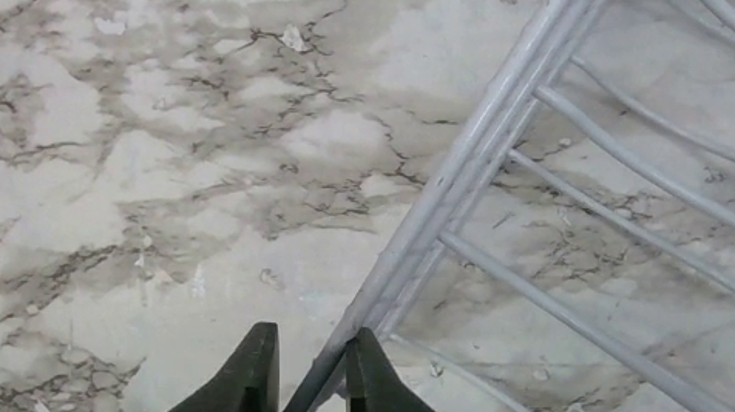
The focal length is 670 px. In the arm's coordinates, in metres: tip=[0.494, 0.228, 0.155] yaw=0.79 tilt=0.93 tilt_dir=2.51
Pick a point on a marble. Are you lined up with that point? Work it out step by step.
Marble: pixel (158, 70)
Spot straight below the gripper: (396, 312)
Gap right in the image ~ -0.103 m
Gap up in the image ~ 0.109 m
Image right, in the arm's axes = (cos(yaw), sin(yaw)) = (cos(0.79), sin(0.79)) = (0.704, 0.710)
Image up, in the arm's axes = (-sin(yaw), cos(yaw)) = (-0.710, 0.704)
Move = gap right * image right + gap up * image up = -0.103 * (0.704, 0.710) + 0.109 * (-0.710, 0.704) = (-0.150, 0.004) m
Target = tip + move = (0.494, 0.228) + (-0.150, 0.004) = (0.344, 0.232) m
Length of the move = sqrt((-0.150)**2 + 0.004**2) = 0.150 m
Lined up (within 0.02 m)? 0.150 >= 0.02, so no
